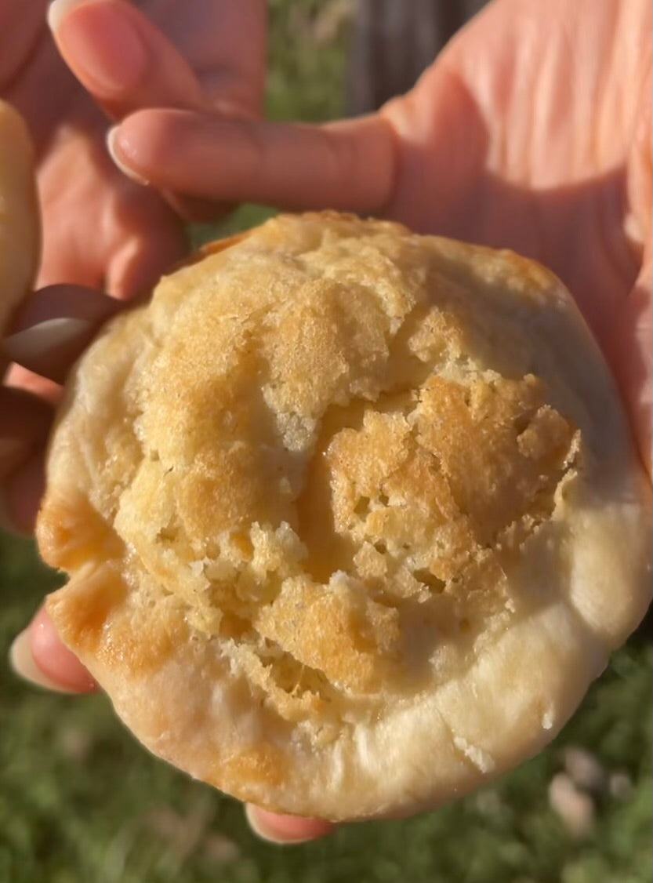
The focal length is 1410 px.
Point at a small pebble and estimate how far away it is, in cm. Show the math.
Pixel: (571, 805)
Edges: (554, 775), (588, 833)
Span in pixels = √((588 - 554)² + (833 - 775)²) = 67 px
True span ≈ 3.8 cm
Depth = focal length · true span / span in pixels = 1410 · 3.8 / 67 = 80.0 cm
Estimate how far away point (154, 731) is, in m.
0.527
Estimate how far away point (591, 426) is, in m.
0.568
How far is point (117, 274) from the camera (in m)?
0.746
